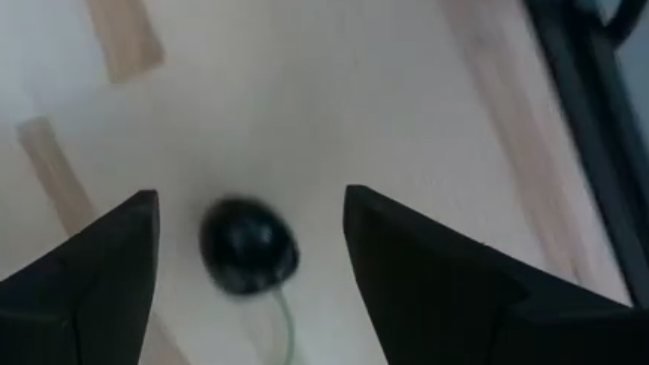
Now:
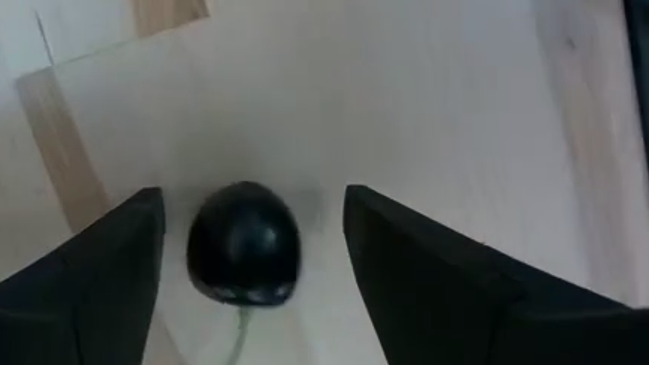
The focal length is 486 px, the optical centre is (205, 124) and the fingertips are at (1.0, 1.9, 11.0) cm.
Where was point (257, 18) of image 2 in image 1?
[210, 58]
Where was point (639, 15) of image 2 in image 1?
[541, 13]
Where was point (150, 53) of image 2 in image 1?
[123, 94]
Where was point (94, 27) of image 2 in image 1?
[75, 79]
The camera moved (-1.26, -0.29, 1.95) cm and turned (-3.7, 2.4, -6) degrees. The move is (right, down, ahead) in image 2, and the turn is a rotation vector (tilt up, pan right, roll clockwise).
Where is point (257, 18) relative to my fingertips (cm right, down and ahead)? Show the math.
In image 1: (210, 58)
Lens distortion: small
Without the rotation = (210, 58) rotated by (3.7, -2.4, 6) degrees = (198, 26)
Parallax in x = 198 - 257 = -59 px
Pixels from centre = 198 - 205 = -7 px
Depth = (focal length * move right - pixels from centre * move ahead) / parallax = (486 * (-1.26) - (-7) * 1.95) / (-59) = (-612.36 - (-13.65)) / (-59) = -598.71 / (-59) = 10.1 cm
Right of the camera = (x - centre x) * depth / focal length = (257 - 205) * 10.1 / 486 = 1.1 cm
Down from the camera = (y - centre y) * depth / focal length = (18 - 124) * 10.1 / 486 = -2.2 cm
From the fingertips = (right, down, depth) - fingertips = (1.1, -2.2, 10.1) - (1.0, 1.9, 11.0) = (0.1, -4.1, -0.9) cm
Between the fingers? no
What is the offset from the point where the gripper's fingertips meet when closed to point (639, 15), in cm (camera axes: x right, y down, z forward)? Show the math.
In image 1: (541, 13)
Lens distortion: small
Without the rotation = (541, 13) rotated by (3.7, -2.4, 6) degrees = (527, 18)
Parallax in x = 527 - 639 = -112 px
Pixels from centre = 527 - 205 = 322 px
Depth = (focal length * move right - pixels from centre * move ahead) / parallax = (486 * (-1.26) - 322 * 1.95) / (-112) = (-612.36 - 627.9) / (-112) = -1240.26 / (-112) = 11.1 cm
Right of the camera ≈ 10.1 cm
Down from the camera ≈ -2.5 cm
From the fingertips = (right, down, depth) - fingertips = (10.1, -2.5, 11.1) - (1.0, 1.9, 11.0) = (9.1, -4.4, 0.1) cm
Between the fingers? no
